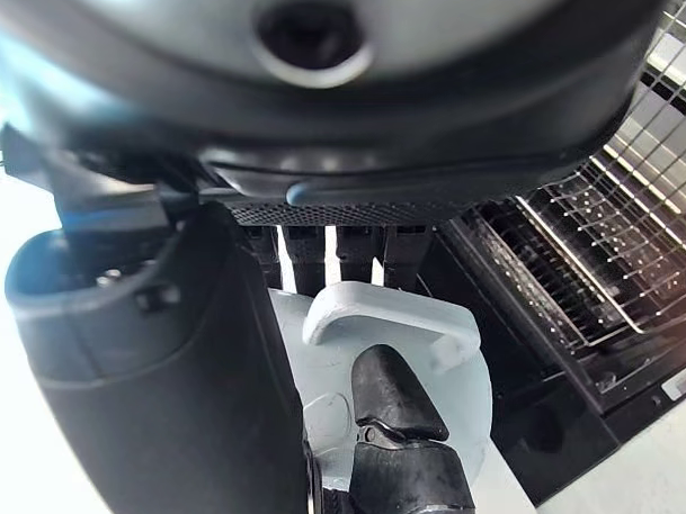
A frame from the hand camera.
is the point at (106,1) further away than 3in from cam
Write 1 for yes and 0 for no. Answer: 0
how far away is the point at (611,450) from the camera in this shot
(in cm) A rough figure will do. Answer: 25cm.
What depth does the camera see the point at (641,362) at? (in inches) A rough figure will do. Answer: 11in.
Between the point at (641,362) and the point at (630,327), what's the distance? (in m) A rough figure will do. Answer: 0.03m.
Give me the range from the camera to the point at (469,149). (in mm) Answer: 53mm.
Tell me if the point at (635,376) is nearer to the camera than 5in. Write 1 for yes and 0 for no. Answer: 0
